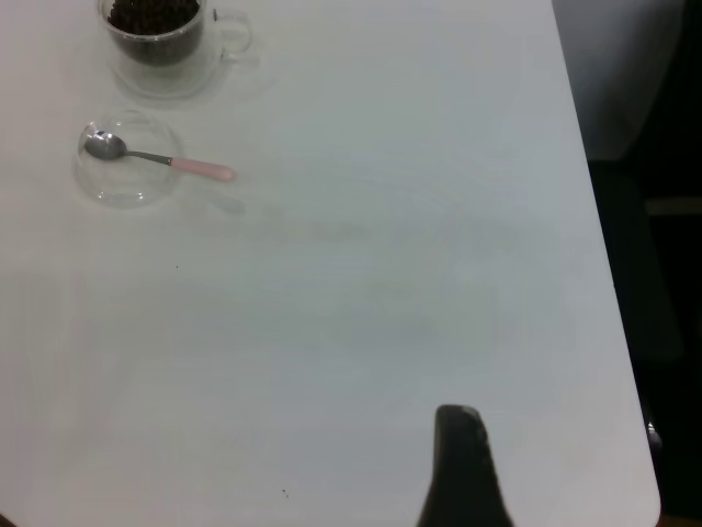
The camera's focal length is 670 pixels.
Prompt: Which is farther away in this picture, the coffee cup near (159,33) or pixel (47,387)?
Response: the coffee cup near (159,33)

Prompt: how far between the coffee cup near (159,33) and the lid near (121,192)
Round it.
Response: 14 cm

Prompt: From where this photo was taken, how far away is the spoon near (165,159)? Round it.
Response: 55 cm

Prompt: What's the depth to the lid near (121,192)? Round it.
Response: 54 cm

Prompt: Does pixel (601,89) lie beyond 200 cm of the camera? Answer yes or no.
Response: no

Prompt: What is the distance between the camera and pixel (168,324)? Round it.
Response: 49 cm

